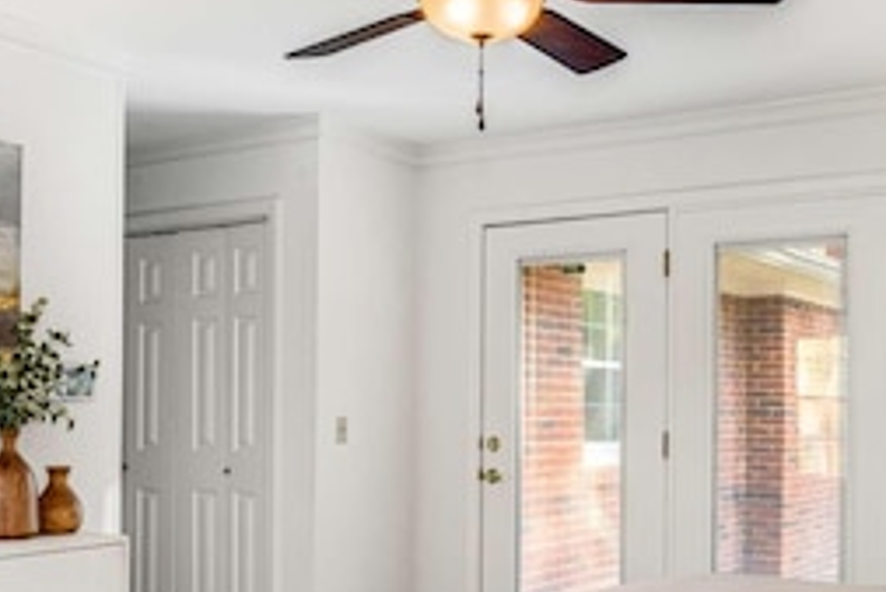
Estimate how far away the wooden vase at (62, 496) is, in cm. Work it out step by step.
Edge pixels: (60, 464), (60, 536)
Actual size ~ 20.5 cm
Size in the image = 536 - 464 = 72 px
Focal length ~ 1210 px
Depth = focal length * actual size / size in the image = 1210 * 20.5 / 72 = 344.5 cm
